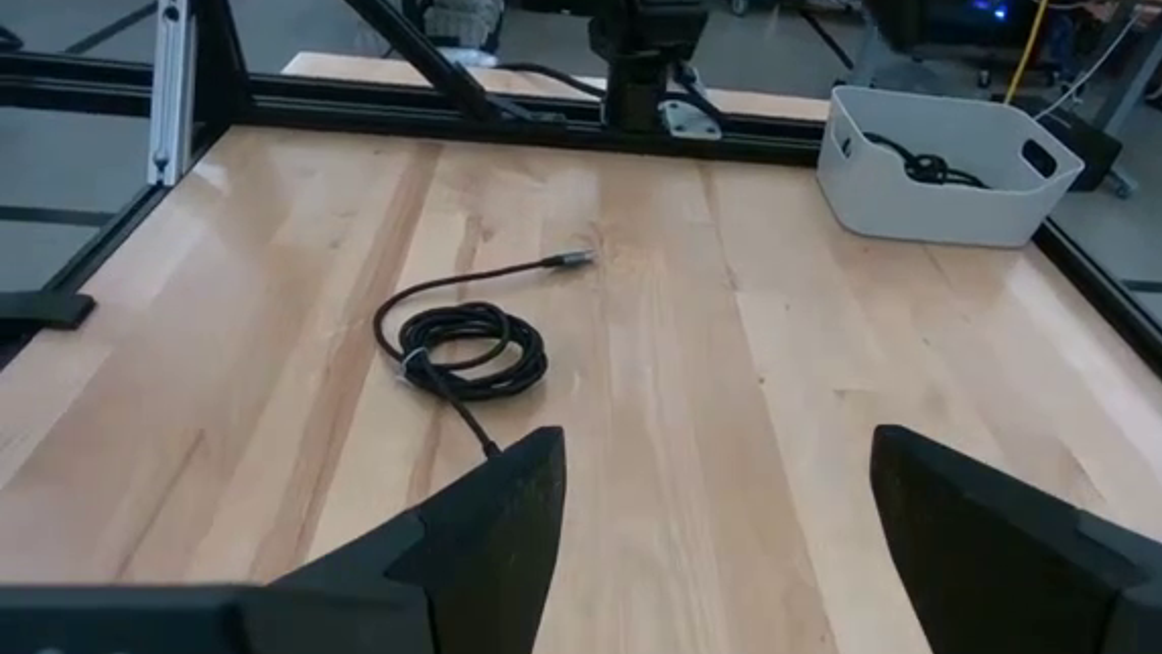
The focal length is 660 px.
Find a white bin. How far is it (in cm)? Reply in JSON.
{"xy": [978, 133], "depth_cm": 61.5}
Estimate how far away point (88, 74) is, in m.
0.564
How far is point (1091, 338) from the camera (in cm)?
48.3
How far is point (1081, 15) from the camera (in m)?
3.319
